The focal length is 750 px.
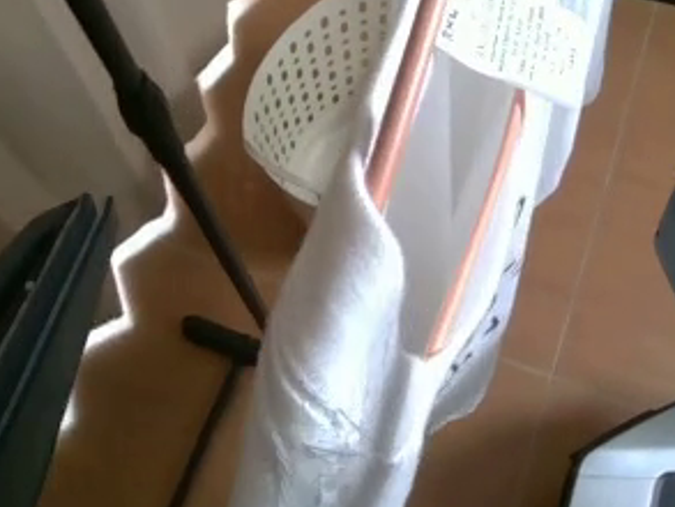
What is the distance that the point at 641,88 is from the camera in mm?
1362

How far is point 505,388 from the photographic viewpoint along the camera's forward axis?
1208 mm

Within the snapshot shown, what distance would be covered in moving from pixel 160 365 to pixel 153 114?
31.32 inches

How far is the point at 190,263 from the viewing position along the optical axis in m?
1.318

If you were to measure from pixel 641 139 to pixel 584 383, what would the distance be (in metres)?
0.458

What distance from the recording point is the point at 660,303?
4.045 ft

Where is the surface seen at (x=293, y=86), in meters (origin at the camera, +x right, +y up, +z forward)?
(-0.069, 0.266, 1.171)

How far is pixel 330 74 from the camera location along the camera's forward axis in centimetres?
120.1

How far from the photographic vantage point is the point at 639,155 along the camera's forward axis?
52.06 inches

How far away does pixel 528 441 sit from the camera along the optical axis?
1.177m

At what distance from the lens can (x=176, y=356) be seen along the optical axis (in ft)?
4.120

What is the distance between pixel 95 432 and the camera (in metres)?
1.218

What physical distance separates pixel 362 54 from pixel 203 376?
23.17 inches

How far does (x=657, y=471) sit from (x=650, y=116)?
2.242ft

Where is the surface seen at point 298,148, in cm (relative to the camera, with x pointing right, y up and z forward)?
(-6.4, 17.3, 121.0)

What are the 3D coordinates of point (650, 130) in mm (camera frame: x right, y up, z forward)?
(562, 224, 1336)

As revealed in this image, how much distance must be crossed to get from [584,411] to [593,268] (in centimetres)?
24.2

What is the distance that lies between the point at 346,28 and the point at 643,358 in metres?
0.709
